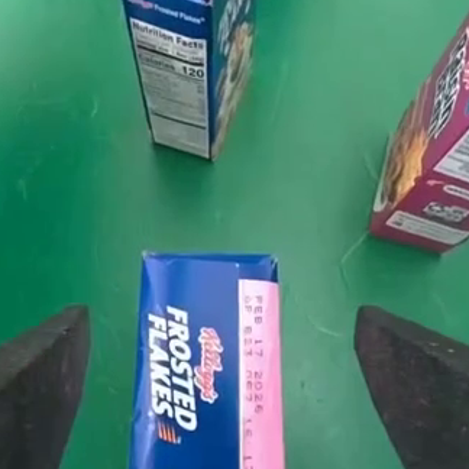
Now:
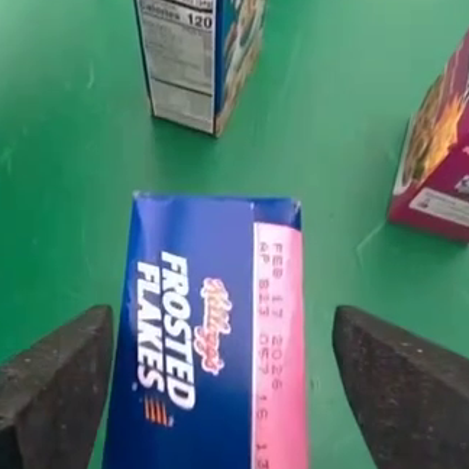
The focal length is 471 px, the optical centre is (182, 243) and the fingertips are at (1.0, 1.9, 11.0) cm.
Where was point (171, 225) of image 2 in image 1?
[173, 283]
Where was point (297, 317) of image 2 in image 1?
[274, 355]
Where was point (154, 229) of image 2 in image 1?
[160, 286]
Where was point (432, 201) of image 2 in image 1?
[404, 221]
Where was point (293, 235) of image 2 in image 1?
[271, 287]
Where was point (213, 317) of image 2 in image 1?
[208, 358]
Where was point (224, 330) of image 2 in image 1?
[217, 368]
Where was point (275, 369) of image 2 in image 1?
[257, 397]
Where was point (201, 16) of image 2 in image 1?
[194, 68]
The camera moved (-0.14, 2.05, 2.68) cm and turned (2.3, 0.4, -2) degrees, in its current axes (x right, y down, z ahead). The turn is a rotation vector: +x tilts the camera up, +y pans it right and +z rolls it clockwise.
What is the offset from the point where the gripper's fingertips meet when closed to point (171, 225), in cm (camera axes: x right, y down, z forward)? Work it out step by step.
In image 1: (173, 283)
Lens distortion: small
With the camera's turn undone = (173, 283) rotated by (-2.3, -0.4, 2) degrees = (168, 302)
Disparity in y = 302 - 225 = 77 px
Pixels from centre = 302 - 243 = 59 px
Depth = (focal length × move down - pixels from centre × move ahead) / disparity = (471 × 2.05 - 59 × 2.68) / 77 = (965.55 - 158.12) / 77 = 807.43 / 77 = 10.5 cm
Right of the camera = (x - centre x) × depth / focal length = (171 - 182) × 10.5 / 471 = -0.2 cm
Down from the camera = (y - centre y) × depth / focal length = (225 - 243) × 10.5 / 471 = -0.4 cm
Offset = (right, down, depth) - fingertips = (-0.2, -0.4, 10.5) - (1.0, 1.9, 11.0) = (-1.2, -2.3, -0.5) cm
Is that point where the fingertips would close? no
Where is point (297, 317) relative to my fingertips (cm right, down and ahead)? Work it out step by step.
In image 1: (274, 355)
Lens distortion: small
With the camera's turn undone = (274, 355) rotated by (-2.3, -0.4, 2) degrees = (267, 378)
Disparity in y = 378 - 317 = 61 px
Pixels from centre = 378 - 243 = 135 px
Depth = (focal length × move down - pixels from centre × move ahead) / disparity = (471 × 2.05 - 135 × 2.68) / 61 = (965.55 - 361.8) / 61 = 603.75 / 61 = 9.9 cm
Right of the camera = (x - centre x) × depth / focal length = (297 - 182) × 9.9 / 471 = 2.4 cm
Down from the camera = (y - centre y) × depth / focal length = (317 - 243) × 9.9 / 471 = 1.6 cm
Offset = (right, down, depth) - fingertips = (2.4, 1.6, 9.9) - (1.0, 1.9, 11.0) = (1.4, -0.3, -1.1) cm
Is that point where the fingertips would close? yes
